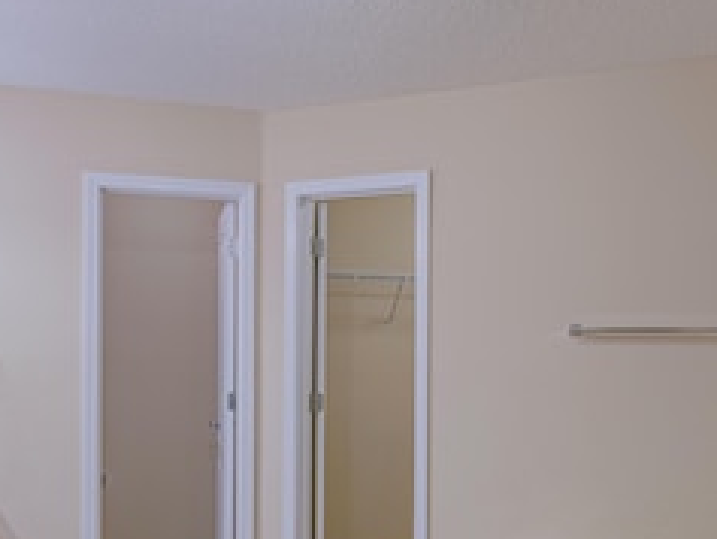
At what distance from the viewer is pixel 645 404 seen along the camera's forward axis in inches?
129

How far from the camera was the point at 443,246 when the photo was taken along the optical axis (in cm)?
385

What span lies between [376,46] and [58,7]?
1035 mm

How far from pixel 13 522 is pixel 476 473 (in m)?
1.96

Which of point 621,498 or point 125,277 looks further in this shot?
point 125,277

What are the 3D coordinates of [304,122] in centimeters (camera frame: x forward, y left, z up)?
(428, 22, 65)

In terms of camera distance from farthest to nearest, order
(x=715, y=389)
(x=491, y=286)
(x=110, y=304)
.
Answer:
1. (x=110, y=304)
2. (x=491, y=286)
3. (x=715, y=389)

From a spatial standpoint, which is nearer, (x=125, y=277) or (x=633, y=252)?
(x=633, y=252)

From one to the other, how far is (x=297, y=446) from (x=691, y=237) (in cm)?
197

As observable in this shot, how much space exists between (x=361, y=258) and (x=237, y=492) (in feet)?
5.42

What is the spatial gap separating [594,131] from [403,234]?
209 cm

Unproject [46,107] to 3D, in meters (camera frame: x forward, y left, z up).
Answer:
(4.16, 1.29, 0.67)

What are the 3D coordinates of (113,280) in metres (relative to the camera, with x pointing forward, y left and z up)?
(5.15, 1.29, -0.07)

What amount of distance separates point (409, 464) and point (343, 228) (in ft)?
4.75

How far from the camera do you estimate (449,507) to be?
3741mm

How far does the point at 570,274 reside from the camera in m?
3.50

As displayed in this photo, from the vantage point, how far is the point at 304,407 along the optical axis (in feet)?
13.7

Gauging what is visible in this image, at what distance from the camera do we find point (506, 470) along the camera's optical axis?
11.8 feet

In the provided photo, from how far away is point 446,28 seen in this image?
3.13 m

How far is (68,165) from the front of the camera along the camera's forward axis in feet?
13.7

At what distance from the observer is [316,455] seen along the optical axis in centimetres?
425

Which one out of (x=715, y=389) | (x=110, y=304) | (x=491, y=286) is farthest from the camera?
(x=110, y=304)

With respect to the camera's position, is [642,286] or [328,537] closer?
[642,286]
